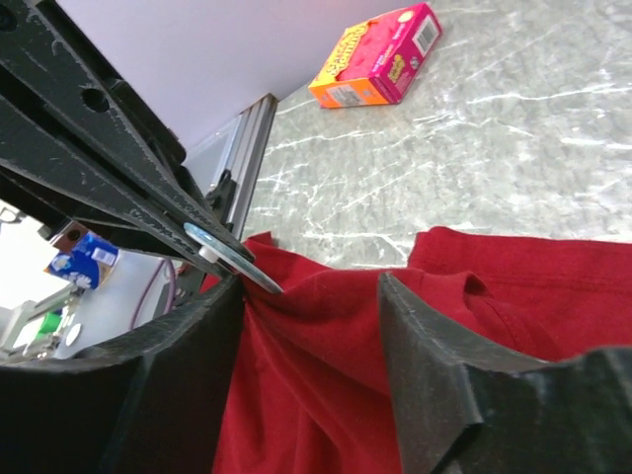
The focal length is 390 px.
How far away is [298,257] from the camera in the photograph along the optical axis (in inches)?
15.30

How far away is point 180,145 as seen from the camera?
0.202 meters

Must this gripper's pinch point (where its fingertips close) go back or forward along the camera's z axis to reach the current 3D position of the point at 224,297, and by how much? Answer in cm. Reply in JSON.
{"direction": "back", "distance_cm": 2.9}

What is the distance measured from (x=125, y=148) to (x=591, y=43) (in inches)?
13.24

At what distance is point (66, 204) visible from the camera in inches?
6.49

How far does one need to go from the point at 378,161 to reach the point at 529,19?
0.186 meters

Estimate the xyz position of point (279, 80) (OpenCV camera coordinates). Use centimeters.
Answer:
(-7.4, -26.2, 65.6)

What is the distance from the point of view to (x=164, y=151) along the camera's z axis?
0.620 feet

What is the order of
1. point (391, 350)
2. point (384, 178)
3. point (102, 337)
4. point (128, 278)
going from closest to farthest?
1. point (391, 350)
2. point (384, 178)
3. point (102, 337)
4. point (128, 278)

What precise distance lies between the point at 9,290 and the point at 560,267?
1959 millimetres

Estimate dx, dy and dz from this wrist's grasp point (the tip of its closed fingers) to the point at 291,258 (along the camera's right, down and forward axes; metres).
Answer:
(-0.027, 0.005, 0.242)

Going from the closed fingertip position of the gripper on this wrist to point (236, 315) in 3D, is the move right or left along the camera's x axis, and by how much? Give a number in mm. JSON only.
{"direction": "left", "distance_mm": 25}

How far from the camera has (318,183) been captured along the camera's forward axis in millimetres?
445

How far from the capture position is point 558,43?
31.4 centimetres

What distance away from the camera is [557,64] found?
0.999 ft

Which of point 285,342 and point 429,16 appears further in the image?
point 429,16

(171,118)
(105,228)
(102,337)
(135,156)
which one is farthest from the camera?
(171,118)

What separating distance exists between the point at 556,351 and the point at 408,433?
0.142m

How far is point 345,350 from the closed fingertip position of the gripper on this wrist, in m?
0.033

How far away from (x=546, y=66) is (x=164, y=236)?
0.323 m

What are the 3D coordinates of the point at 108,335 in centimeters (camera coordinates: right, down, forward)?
(-34.9, 16.2, 62.3)

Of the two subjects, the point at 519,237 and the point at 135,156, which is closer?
the point at 135,156

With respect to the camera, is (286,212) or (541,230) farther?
(286,212)

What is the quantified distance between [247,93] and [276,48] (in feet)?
0.358

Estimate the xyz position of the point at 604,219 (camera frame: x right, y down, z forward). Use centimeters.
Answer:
(16.5, -0.9, 22.5)

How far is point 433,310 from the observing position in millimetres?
105

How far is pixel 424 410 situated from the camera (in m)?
0.081
